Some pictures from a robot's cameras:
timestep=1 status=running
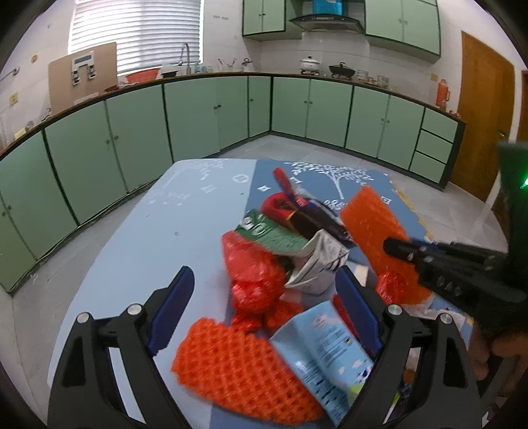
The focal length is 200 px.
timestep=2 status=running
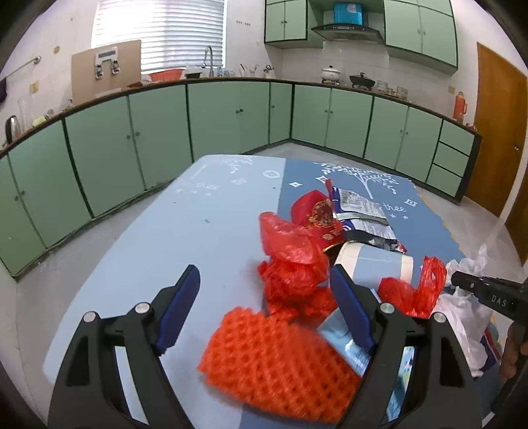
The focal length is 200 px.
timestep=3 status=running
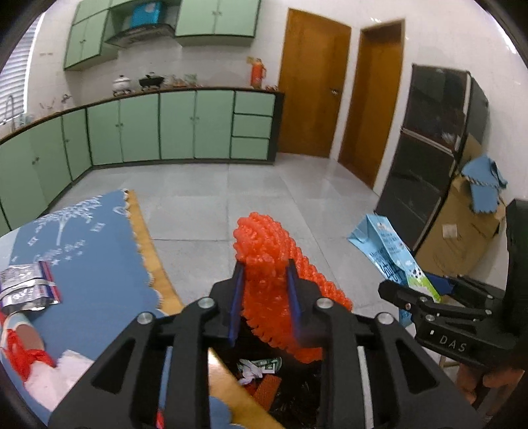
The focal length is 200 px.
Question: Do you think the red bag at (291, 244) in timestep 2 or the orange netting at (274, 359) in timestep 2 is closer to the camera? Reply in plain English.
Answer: In the depth comparison of the red bag at (291, 244) in timestep 2 and the orange netting at (274, 359) in timestep 2, the closer one is the orange netting.

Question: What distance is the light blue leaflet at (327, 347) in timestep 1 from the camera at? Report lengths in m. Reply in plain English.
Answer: Relative to the camera, the light blue leaflet at (327, 347) in timestep 1 sits at a depth of 0.12 m.

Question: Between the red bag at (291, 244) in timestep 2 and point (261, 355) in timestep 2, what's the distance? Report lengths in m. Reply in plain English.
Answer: The red bag at (291, 244) in timestep 2 and point (261, 355) in timestep 2 sit about 0.09 m from each other.

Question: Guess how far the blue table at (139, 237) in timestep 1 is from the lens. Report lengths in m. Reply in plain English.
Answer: The depth of the blue table at (139, 237) in timestep 1 is 0.26 m.

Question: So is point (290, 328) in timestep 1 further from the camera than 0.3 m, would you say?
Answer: No

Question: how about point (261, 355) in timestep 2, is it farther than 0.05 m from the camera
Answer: Yes

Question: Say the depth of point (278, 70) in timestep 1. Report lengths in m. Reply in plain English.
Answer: Judging by eye, point (278, 70) in timestep 1 is 2.32 m from the camera.

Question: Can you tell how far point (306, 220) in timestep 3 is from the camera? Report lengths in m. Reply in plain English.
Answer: Seen from the camera, point (306, 220) in timestep 3 lies at a depth of 1.30 m.

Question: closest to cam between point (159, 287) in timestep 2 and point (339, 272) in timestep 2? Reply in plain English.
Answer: When point (159, 287) in timestep 2 and point (339, 272) in timestep 2 are compared by distance to the camera, the closer is point (339, 272) in timestep 2.

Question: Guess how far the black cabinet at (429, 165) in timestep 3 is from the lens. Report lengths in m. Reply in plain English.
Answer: In camera coordinates, the black cabinet at (429, 165) in timestep 3 has a depth of 0.85 m.

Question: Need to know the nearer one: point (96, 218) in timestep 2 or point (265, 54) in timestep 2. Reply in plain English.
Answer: Between point (96, 218) in timestep 2 and point (265, 54) in timestep 2, the one more in the foreground is point (96, 218) in timestep 2.

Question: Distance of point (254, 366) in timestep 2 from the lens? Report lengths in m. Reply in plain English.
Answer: The camera sees point (254, 366) in timestep 2 at a depth of 0.10 m.

